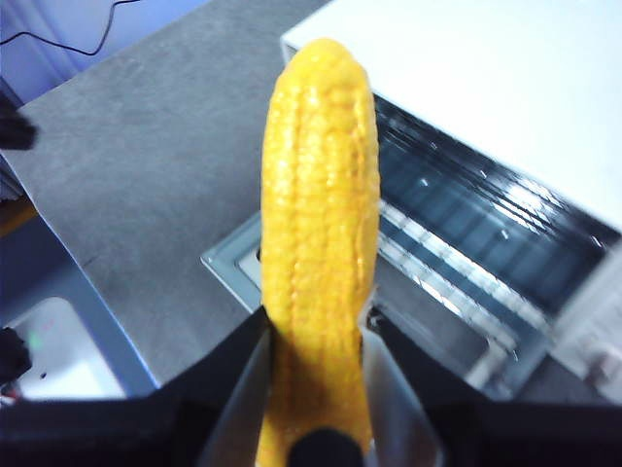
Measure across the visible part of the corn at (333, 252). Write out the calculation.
True size ≈ 3.1 cm
Opposite edges: (260, 251), (376, 254)
Size in the image = √((376 − 260)² + (254 − 251)²) = 116 px
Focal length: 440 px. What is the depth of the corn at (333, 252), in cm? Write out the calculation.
Distance = focal length × true size ÷ size in the image = 440 × 3.1 ÷ 116 = 11.8 cm
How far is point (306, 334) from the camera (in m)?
0.12
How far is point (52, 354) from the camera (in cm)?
44.5
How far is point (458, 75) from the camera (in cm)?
31.8
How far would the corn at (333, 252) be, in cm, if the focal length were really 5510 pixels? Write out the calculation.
Distance = focal length × true size ÷ size in the image = 5510 × 3.1 ÷ 116 = 147.2 cm
